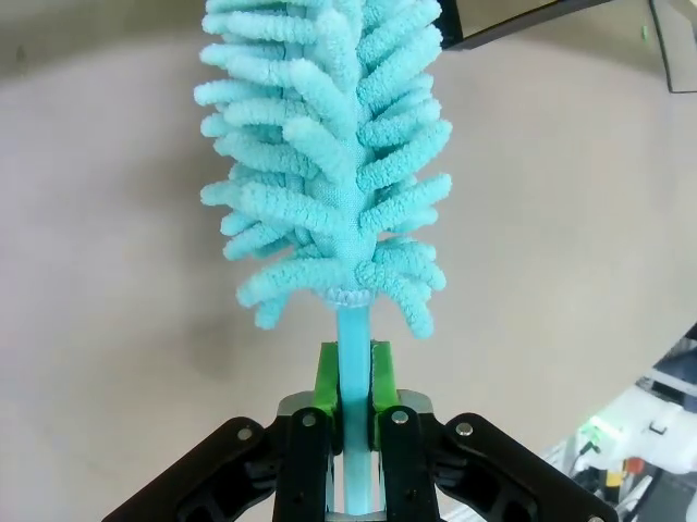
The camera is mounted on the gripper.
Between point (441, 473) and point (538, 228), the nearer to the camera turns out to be point (441, 473).
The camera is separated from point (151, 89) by 18 cm.
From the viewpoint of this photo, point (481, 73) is 25 cm away.
